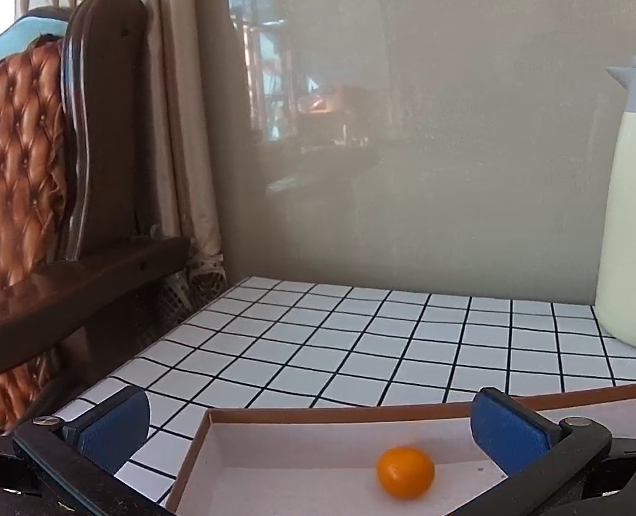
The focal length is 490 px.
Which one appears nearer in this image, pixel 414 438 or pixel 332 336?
pixel 414 438

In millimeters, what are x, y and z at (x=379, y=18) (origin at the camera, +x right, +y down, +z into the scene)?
(73, -286, 534)

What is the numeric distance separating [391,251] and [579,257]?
23.2cm

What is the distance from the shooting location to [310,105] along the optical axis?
0.60 meters

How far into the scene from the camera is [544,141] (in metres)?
0.50

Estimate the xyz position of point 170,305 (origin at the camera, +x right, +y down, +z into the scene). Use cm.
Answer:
(-20.5, 6.6, 66.3)

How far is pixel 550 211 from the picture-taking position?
20.51 inches

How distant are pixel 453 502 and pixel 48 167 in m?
0.54

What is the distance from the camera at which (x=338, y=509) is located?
25.2cm

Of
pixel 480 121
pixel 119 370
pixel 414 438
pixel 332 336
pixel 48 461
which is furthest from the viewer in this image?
pixel 480 121

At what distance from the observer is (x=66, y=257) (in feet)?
1.71

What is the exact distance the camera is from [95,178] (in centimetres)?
53.3

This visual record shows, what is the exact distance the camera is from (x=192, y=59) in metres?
0.60

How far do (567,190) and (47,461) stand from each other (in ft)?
1.83

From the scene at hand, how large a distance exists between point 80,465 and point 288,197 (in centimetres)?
58.1

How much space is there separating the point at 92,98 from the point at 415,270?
44.5 centimetres

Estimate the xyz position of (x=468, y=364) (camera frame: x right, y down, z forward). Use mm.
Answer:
(130, 92, 405)

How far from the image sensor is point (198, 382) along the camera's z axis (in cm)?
40.1

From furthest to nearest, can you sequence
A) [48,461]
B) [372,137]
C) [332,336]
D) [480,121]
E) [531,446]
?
1. [372,137]
2. [480,121]
3. [332,336]
4. [531,446]
5. [48,461]

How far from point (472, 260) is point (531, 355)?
0.610 feet

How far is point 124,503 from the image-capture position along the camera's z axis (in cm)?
6.5

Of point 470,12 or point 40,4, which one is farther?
point 40,4

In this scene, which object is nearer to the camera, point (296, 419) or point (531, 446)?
point (531, 446)
